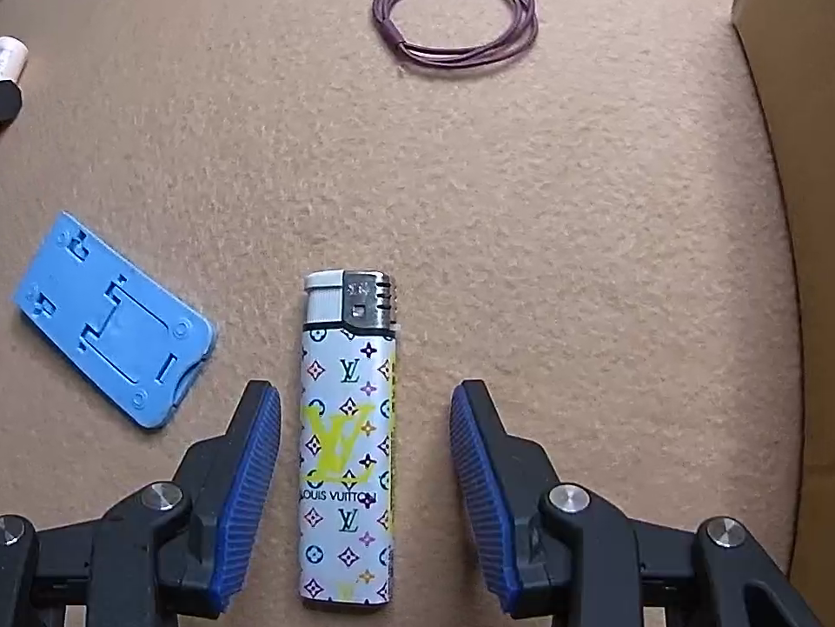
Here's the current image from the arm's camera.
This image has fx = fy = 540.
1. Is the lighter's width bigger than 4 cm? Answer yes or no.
No
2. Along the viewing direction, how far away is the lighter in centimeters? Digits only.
11.8
